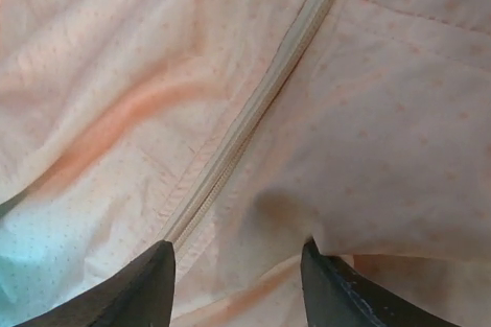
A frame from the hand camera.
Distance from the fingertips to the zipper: 1.4 inches.
